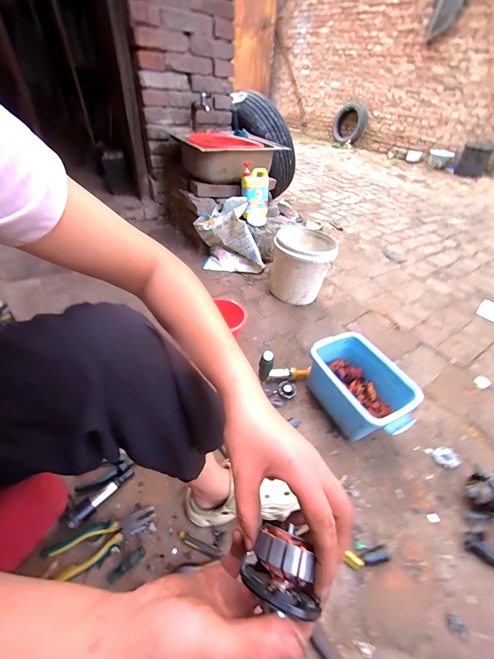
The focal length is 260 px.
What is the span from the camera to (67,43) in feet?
5.37

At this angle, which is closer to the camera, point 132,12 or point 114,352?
point 114,352

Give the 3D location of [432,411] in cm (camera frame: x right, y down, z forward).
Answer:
(58.8, 26.0, 81.3)

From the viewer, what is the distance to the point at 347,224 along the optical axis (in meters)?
1.97

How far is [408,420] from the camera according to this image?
642mm

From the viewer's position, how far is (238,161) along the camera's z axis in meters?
1.19

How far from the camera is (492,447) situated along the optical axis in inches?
28.35

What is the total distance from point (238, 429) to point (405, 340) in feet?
3.47

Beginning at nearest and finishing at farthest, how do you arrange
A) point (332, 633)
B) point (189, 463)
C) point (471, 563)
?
point (189, 463) < point (332, 633) < point (471, 563)

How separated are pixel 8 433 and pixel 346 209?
246.6cm

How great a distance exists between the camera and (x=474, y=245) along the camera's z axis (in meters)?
1.76

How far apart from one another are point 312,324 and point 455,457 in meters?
0.60

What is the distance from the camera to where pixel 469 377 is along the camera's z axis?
0.92 m

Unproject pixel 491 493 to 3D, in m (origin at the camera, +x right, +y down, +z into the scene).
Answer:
(0.548, 0.366, 0.575)

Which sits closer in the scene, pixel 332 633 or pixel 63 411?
pixel 63 411

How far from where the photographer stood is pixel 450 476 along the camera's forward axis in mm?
652

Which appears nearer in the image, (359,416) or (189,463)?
(189,463)

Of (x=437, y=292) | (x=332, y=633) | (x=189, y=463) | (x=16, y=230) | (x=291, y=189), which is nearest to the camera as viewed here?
(x=16, y=230)

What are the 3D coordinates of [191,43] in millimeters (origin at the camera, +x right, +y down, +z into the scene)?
(-238, -1226, 1100)

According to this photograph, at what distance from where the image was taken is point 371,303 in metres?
1.20

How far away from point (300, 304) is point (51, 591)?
3.565 feet

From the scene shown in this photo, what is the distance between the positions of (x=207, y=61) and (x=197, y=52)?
5.1cm

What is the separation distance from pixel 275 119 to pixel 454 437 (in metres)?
1.72
